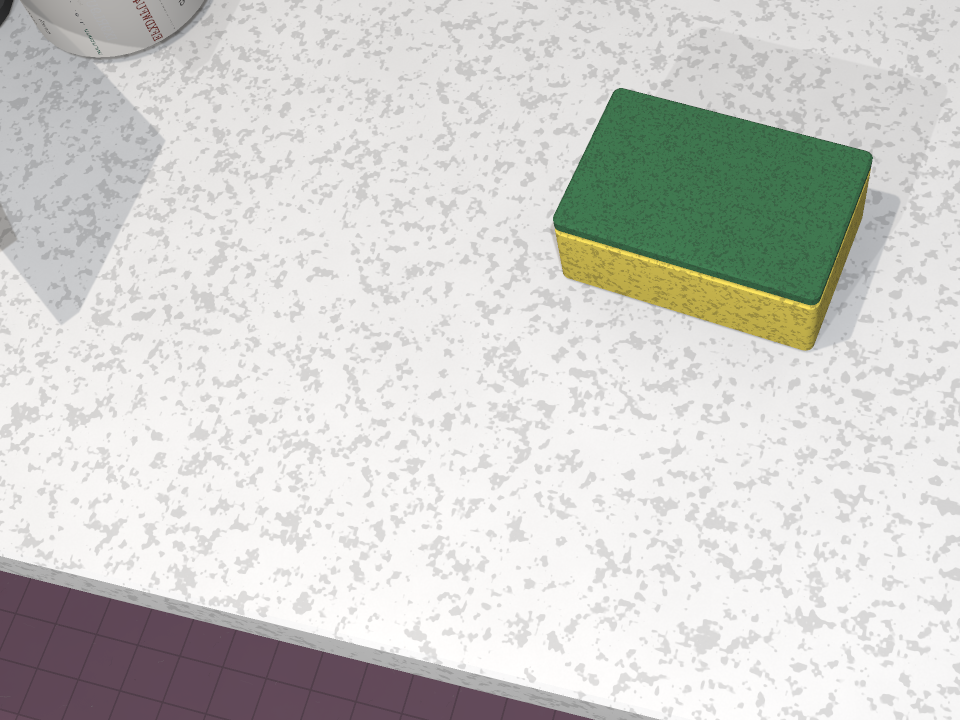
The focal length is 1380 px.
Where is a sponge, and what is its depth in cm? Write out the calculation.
Location: (713, 216)
Edge pixels: (575, 171), (848, 254)
Size in the image = √((848 - 575)² + (254 - 171)²) = 285 px
Physical size ≈ 10.1 cm
Depth = focal length · physical size / size in the image = 1380 · 10.1 / 285 = 48.9 cm
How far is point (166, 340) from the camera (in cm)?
53.9
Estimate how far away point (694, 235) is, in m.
0.478
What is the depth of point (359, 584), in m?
0.481
